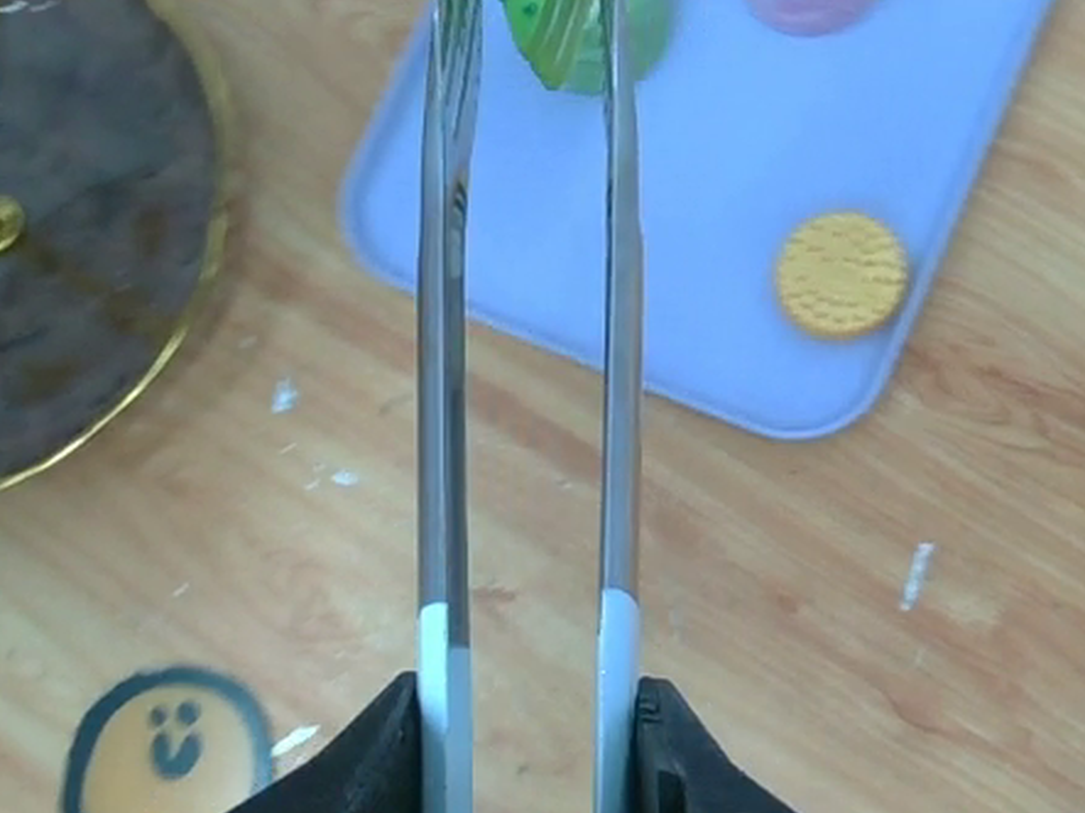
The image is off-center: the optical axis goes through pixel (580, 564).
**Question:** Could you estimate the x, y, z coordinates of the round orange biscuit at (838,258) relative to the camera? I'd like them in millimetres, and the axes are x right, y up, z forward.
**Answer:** (95, 113, 387)

